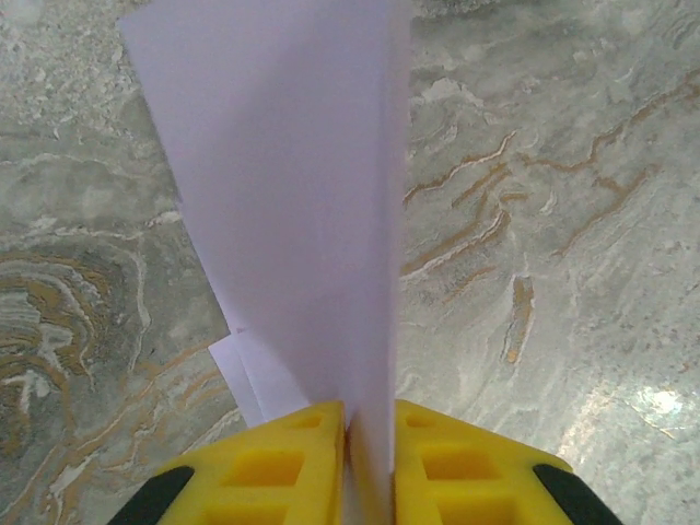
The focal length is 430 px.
For this image, determine the depth of the spot at (656, 26).
[A] 1.539 meters [B] 0.326 meters [C] 0.150 meters [D] 0.708 meters
C
For this image, determine the depth of the spot at (316, 44).
[A] 0.138 meters [B] 0.065 meters [C] 0.293 meters [D] 0.030 meters
A
For this image, determine the depth of the spot at (512, 336).
[A] 0.113 meters [B] 0.070 meters
A
